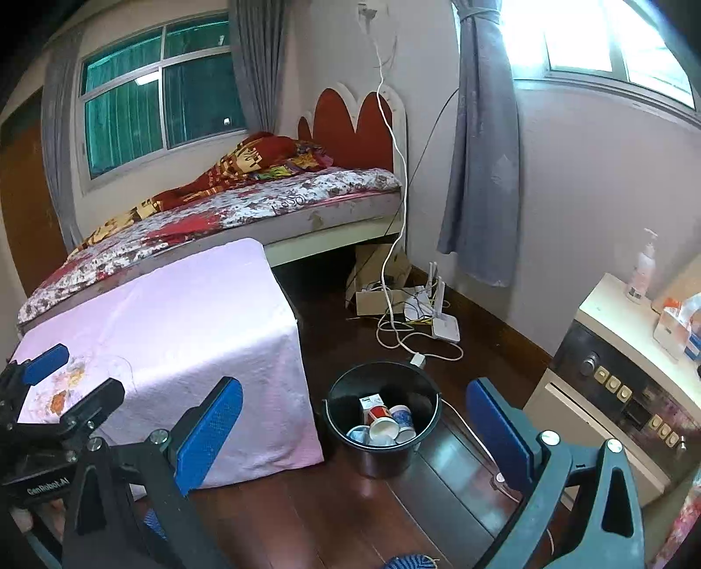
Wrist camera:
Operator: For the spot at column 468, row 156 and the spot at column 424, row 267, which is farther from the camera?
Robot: the spot at column 424, row 267
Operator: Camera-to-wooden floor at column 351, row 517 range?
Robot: 0.50 m
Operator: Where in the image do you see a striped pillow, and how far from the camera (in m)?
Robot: I don't see any striped pillow in this image.
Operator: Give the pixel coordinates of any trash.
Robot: column 386, row 425
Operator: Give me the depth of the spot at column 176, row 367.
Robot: 0.37 m
